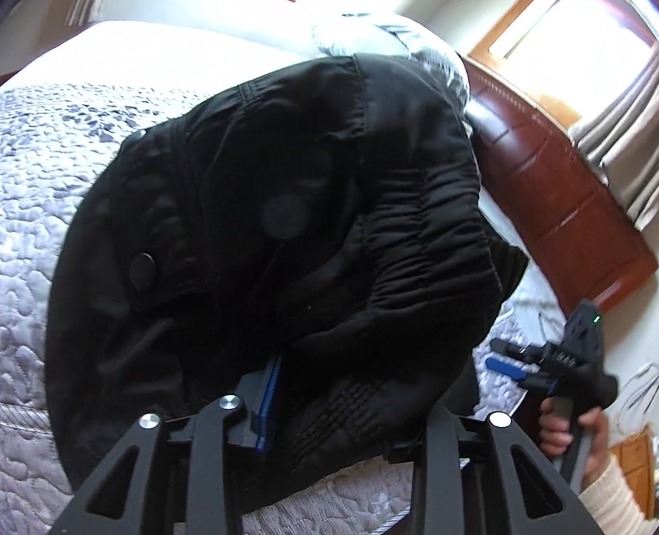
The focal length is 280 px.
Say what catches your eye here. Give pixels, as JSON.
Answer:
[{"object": "reddish wooden headboard", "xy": [561, 200]}, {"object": "black pants", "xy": [280, 226]}]

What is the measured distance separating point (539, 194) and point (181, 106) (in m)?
1.43

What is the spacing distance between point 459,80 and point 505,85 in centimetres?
61.2

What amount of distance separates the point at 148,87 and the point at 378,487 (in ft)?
2.56

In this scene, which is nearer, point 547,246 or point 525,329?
point 525,329

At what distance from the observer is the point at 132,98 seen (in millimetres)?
355

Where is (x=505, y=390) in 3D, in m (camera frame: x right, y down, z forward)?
(0.313, 0.212, 0.373)

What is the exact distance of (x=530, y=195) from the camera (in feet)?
3.41

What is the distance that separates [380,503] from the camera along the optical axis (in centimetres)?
18.2

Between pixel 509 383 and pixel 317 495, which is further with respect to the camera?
pixel 509 383

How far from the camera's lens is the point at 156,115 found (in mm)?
357

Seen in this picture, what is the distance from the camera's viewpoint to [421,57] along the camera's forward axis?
780 millimetres

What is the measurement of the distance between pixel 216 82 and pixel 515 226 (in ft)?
4.40

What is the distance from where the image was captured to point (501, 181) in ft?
3.78

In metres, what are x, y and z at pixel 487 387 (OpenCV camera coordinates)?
(0.256, 0.191, 0.357)

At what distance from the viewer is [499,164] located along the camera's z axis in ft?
3.81

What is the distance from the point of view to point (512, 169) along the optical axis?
111.1 centimetres

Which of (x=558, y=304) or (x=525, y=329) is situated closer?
(x=525, y=329)
